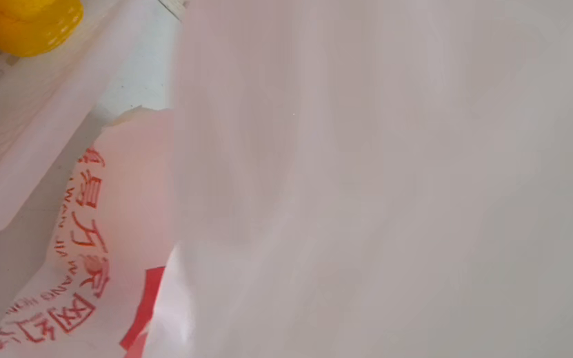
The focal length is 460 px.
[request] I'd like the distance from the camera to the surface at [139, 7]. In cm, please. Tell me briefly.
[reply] Approximately 26.3cm.
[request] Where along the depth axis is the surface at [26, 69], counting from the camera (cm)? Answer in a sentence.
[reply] It's 29.3cm away.
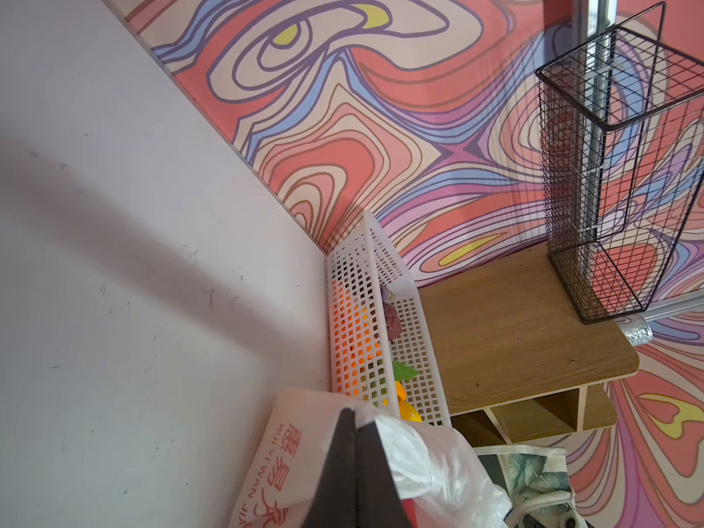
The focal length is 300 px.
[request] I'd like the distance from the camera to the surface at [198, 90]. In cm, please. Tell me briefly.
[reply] Approximately 38.0cm.
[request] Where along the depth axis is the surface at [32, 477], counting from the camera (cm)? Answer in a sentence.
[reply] It's 14.7cm away.
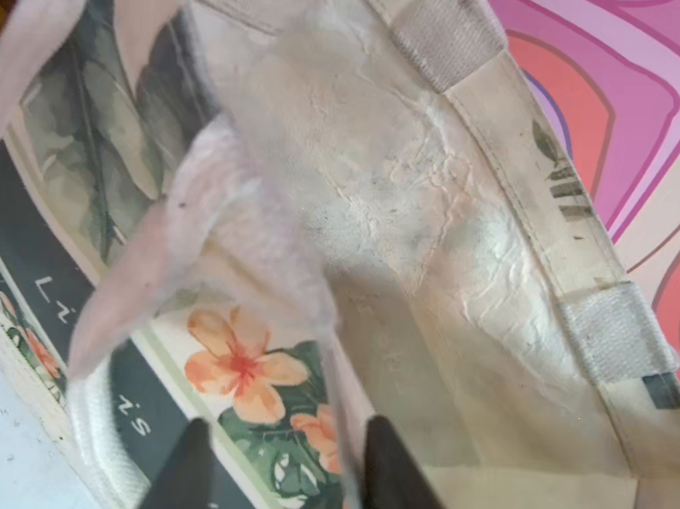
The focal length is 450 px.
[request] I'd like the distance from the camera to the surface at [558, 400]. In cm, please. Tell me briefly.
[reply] Approximately 24.5cm.
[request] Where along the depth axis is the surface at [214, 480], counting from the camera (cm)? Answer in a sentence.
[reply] It's 17.4cm away.
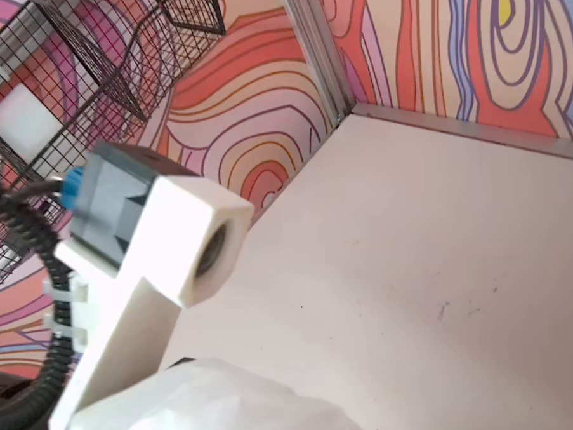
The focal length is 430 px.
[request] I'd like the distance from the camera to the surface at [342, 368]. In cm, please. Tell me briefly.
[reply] Approximately 46.5cm.
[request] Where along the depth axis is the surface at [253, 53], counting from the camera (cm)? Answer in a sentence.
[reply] It's 66.7cm away.
